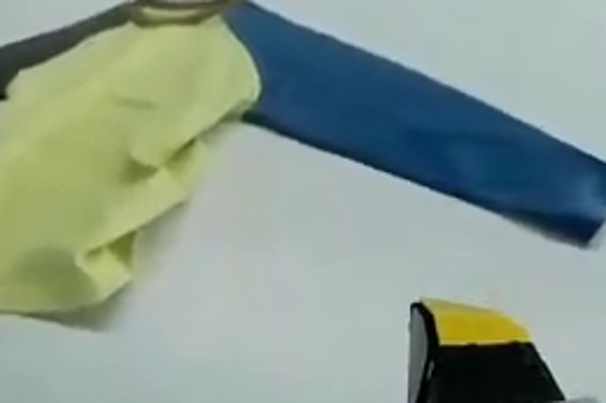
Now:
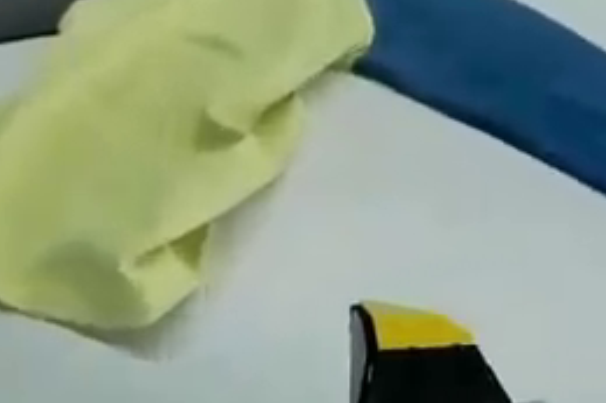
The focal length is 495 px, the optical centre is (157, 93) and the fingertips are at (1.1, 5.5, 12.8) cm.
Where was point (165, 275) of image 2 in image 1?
[106, 269]
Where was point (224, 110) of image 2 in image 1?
[143, 152]
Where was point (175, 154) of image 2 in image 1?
[107, 185]
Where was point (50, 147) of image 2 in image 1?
[10, 186]
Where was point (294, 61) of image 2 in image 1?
[197, 114]
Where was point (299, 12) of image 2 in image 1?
[202, 76]
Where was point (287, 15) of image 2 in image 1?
[192, 79]
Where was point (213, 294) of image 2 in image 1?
[142, 282]
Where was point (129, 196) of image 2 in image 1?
[74, 219]
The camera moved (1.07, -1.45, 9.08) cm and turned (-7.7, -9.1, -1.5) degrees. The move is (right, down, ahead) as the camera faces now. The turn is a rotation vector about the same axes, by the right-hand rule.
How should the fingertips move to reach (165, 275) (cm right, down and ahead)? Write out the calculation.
In image 1: (106, 269)
Lens distortion: small
With the camera's turn undone = (106, 269) rotated by (7.7, 9.1, 1.5) degrees = (182, 196)
Parallax in y = 196 - 275 = -79 px
Pixels from centre = 196 - 93 = 103 px
Depth = (focal length * move down - pixels from centre * move ahead) / parallax = (495 * (-1.45) - 103 * 9.08) / (-79) = (-717.75 - 935.24) / (-79) = -1652.99 / (-79) = 20.9 cm
Right of the camera: about 0.4 cm
Down from the camera: about 8.1 cm
From the fingertips = (right, down, depth) - fingertips = (0.4, 8.1, 20.9) - (1.1, 5.5, 12.8) = (-0.7, 2.6, 8.1) cm
Is that point where the fingertips would close? no
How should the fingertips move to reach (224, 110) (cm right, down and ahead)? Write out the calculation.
In image 1: (143, 152)
Lens distortion: small
With the camera's turn undone = (143, 152) rotated by (7.7, 9.1, 1.5) degrees = (221, 86)
Parallax in y = 86 - 110 = -24 px
Pixels from centre = 86 - 93 = -7 px
Depth = (focal length * move down - pixels from centre * move ahead) / parallax = (495 * (-1.45) - (-7) * 9.08) / (-24) = (-717.75 - (-63.56)) / (-24) = -654.19 / (-24) = 27.3 cm
Right of the camera = (x - centre x) * depth / focal length = (224 - 157) * 27.3 / 495 = 3.7 cm
Down from the camera = (y - centre y) * depth / focal length = (110 - 93) * 27.3 / 495 = 0.9 cm
From the fingertips = (right, down, depth) - fingertips = (3.7, 0.9, 27.3) - (1.1, 5.5, 12.8) = (2.6, -4.6, 14.5) cm
Is that point where the fingertips would close? no
